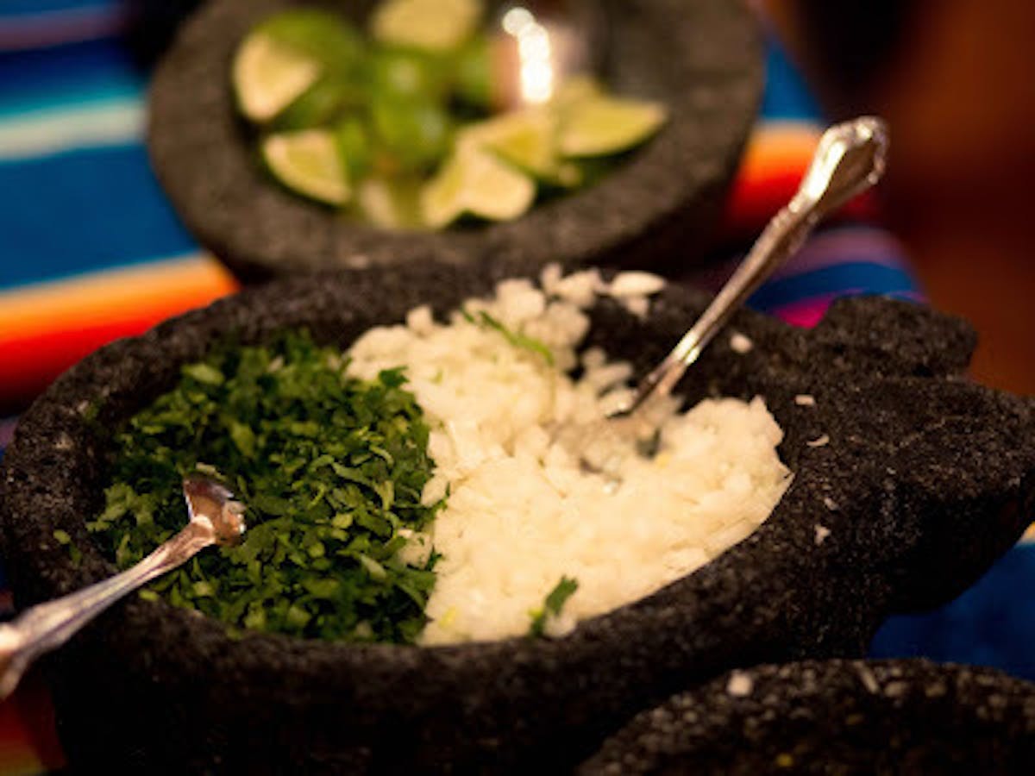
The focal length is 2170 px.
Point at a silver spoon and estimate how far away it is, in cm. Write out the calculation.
Location: (771, 249)
Endpoints: (588, 470), (880, 119)
Span in pixels = sqrt((880 - 588)^2 + (470 - 119)^2) = 457 px
True span ≈ 12.3 cm
Distance from the camera = focal length * true span / span in pixels = 2170 * 12.3 / 457 = 58.4 cm
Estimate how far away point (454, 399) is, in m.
0.558
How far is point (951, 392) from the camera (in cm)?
53.9
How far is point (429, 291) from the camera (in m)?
0.584
